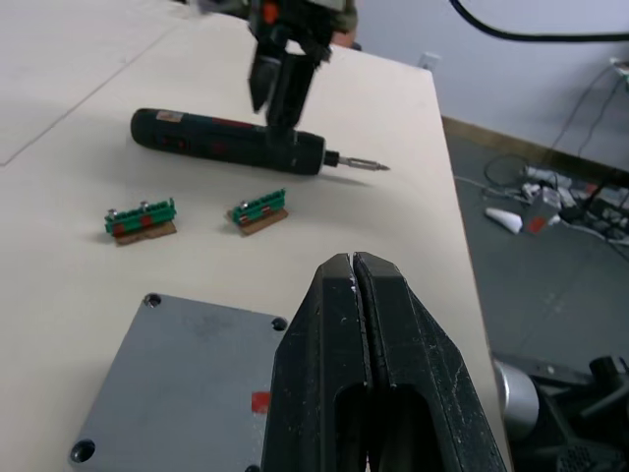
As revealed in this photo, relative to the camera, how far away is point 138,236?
0.899ft

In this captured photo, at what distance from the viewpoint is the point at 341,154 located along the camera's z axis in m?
0.413

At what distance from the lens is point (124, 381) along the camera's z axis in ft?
0.520

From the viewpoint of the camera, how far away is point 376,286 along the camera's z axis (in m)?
0.073

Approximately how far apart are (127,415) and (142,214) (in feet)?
0.509

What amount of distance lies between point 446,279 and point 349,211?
0.102 m

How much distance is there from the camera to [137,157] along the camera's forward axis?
340mm

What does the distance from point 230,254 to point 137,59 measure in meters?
0.342

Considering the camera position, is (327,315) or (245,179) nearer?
(327,315)

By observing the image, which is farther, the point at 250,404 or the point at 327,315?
the point at 250,404

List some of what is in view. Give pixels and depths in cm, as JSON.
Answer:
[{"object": "lid", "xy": [188, 378], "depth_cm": 16.4}]

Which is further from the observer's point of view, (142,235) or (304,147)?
(304,147)

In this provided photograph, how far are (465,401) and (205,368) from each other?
0.136 meters

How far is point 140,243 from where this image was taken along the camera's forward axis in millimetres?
273

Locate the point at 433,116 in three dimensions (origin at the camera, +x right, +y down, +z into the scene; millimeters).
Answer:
(170, -169, 544)

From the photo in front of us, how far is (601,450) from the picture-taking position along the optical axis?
278 mm

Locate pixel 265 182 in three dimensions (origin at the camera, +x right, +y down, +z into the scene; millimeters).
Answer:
(-44, -49, 352)

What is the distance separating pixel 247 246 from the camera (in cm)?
29.3
